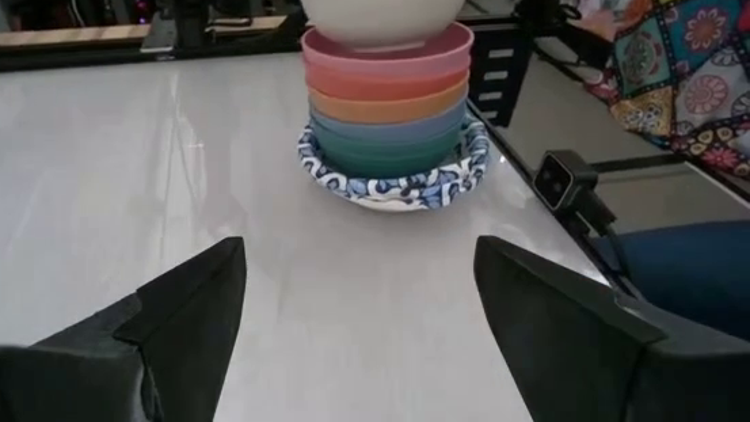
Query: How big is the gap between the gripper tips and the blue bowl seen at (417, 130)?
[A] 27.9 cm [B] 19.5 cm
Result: A
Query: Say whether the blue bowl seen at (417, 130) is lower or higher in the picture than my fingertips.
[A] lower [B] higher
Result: B
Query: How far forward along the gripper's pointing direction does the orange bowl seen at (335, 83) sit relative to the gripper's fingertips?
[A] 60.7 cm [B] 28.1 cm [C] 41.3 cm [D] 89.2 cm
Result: B
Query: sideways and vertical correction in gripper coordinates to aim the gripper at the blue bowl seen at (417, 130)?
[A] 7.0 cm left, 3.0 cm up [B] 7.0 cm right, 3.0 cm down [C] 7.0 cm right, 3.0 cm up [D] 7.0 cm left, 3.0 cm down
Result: B
